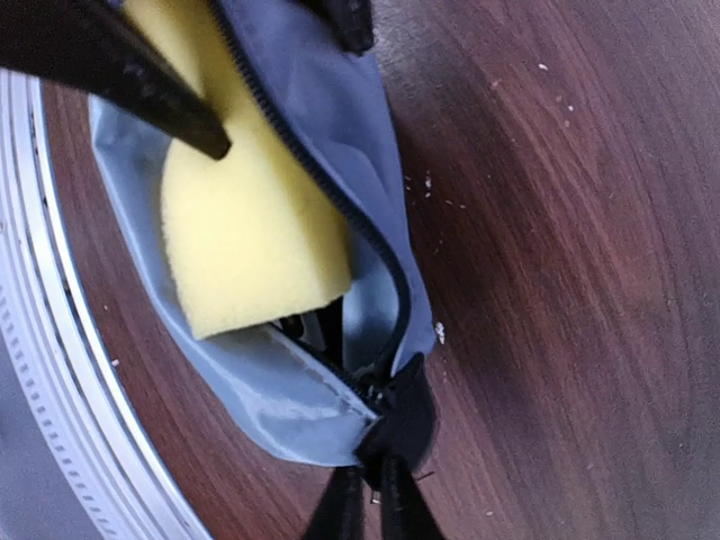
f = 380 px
Q: distance from camera to the sponge at pixel x=252, y=215? In cm, please. Format: JSON
A: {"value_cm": 7.0}
Q: At what distance from the camera does the pouch at pixel x=280, y=399 appear? In cm, please. Format: JSON
A: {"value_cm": 8.3}
Q: Estimate the distance from the camera to pixel x=575, y=480. In cm, please. Format: JSON
A: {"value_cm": 14.9}
Q: How far away does pixel x=325, y=419 sit from the point where this was shot? In cm, please. Format: JSON
A: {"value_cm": 8.2}
Q: I need to know if pixel x=552, y=482 is closer than 21 cm to the camera. Format: JSON
A: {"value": true}
Q: Check whether pixel x=135, y=354 lies at a greater depth than pixel x=520, y=50. Format: JSON
A: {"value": true}
Q: Between pixel x=520, y=50 and the sponge at pixel x=252, y=215, what's the distance? In cm, please. Format: JSON
A: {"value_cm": 14.2}
Q: What's the as-the-crow-flies distance from pixel x=135, y=354 to the pouch at pixel x=280, y=399? In cm, please. Format: JSON
A: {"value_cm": 15.1}
